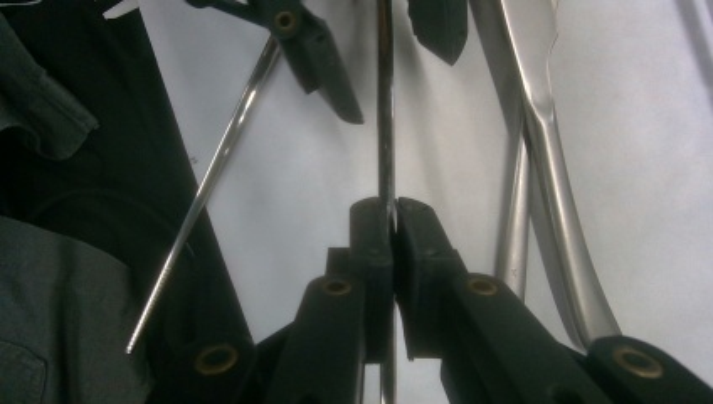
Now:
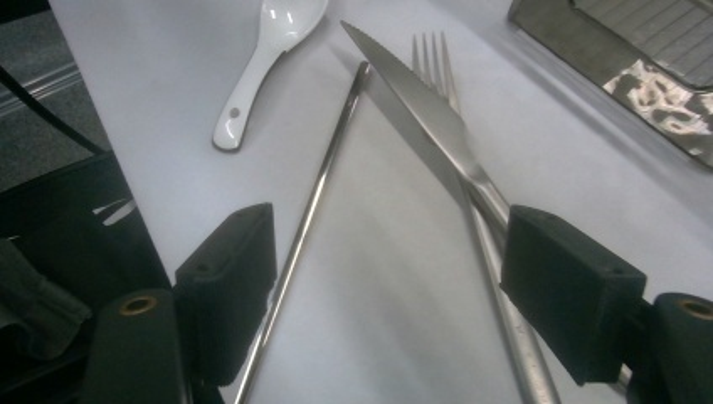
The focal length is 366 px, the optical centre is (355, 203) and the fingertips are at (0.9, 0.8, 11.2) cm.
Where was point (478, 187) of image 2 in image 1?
[538, 121]
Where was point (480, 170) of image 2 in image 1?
[549, 100]
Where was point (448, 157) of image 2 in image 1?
[519, 72]
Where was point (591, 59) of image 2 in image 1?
out of view
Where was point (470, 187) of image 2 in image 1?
[529, 119]
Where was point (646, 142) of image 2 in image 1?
out of view
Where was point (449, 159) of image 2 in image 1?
[520, 75]
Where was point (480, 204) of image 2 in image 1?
[532, 142]
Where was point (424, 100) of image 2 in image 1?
out of view
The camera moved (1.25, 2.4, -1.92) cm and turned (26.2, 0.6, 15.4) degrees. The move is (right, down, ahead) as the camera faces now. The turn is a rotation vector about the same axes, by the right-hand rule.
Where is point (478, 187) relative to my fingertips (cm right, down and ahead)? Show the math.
In image 1: (538, 121)
Lens distortion: small
Without the rotation = (538, 121) rotated by (-26.2, -0.6, -15.4) degrees = (524, 245)
Parallax in y = 245 − 187 = 58 px
Pixels from centre = 245 − 203 = 42 px
Depth = (focal length × move down − pixels from centre × move ahead) / parallax = (366 × 2.4 − 42 × (-1.92)) / 58 = (878.4 − (-80.64)) / 58 = 959.04 / 58 = 16.5 cm
Right of the camera = (x − centre x) × depth / focal length = (478 − 355) × 16.5 / 366 = 5.5 cm
Down from the camera = (y − centre y) × depth / focal length = (187 − 203) × 16.5 / 366 = -0.7 cm
Offset = (right, down, depth) − fingertips = (5.5, -0.7, 16.5) − (0.9, 0.8, 11.2) = (4.6, -1.5, 5.3) cm
Between the fingers? no
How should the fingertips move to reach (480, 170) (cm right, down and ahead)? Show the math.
In image 1: (549, 100)
Lens distortion: small
Without the rotation = (549, 100) rotated by (-26.2, -0.6, -15.4) degrees = (524, 224)
Parallax in y = 224 − 170 = 54 px
Pixels from centre = 224 − 203 = 21 px
Depth = (focal length × move down − pixels from centre × move ahead) / parallax = (366 × 2.4 − 21 × (-1.92)) / 54 = (878.4 − (-40.32)) / 54 = 918.72 / 54 = 17.0 cm
Right of the camera = (x − centre x) × depth / focal length = (480 − 355) × 17.0 / 366 = 5.8 cm
Down from the camera = (y − centre y) × depth / focal length = (170 − 203) × 17.0 / 366 = -1.5 cm
Offset = (right, down, depth) − fingertips = (5.8, -1.5, 17.0) − (0.9, 0.8, 11.2) = (4.9, -2.3, 5.8) cm
Between the fingers? no
